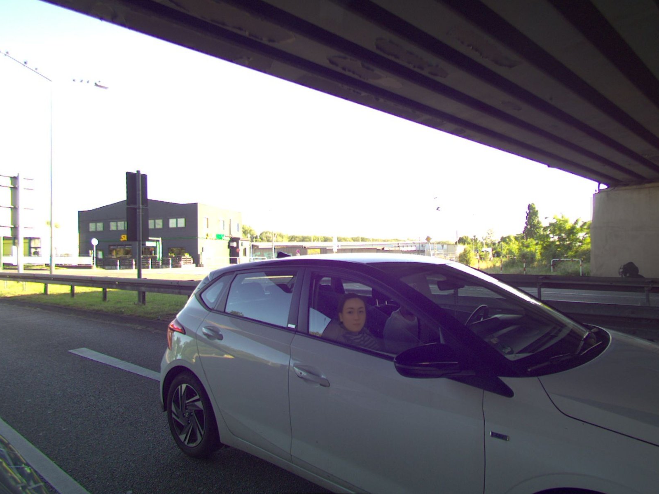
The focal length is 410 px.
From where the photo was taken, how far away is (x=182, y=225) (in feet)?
159

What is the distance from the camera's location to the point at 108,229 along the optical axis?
51544mm

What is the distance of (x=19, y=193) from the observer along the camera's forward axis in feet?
68.4

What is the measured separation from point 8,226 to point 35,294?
8758 mm

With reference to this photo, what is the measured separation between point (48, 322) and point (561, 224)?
52.5 meters

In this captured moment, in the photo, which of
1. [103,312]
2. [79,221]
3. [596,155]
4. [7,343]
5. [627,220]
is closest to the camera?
[7,343]

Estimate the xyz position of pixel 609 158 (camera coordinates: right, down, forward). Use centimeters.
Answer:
(1087, -335, 1597)

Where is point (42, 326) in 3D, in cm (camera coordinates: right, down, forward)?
(-605, 163, 863)

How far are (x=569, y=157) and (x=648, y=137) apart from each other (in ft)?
8.72

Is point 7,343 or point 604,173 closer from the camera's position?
point 7,343

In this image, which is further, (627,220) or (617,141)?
(627,220)

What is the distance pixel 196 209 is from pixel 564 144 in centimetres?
4066

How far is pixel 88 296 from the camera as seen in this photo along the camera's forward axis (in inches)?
543

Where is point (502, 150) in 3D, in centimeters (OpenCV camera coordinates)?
(606, -331, 1445)

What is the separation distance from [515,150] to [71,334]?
1420 centimetres

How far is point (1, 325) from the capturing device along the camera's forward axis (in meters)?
8.96

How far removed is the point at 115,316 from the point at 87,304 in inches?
85.8

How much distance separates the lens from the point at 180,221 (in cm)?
4846

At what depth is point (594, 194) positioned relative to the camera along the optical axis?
22.0m

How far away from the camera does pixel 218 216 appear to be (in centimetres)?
5223

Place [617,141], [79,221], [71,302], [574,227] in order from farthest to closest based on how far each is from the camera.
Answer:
[79,221] → [574,227] → [617,141] → [71,302]

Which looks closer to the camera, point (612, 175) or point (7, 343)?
point (7, 343)

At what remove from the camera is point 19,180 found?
20874 mm
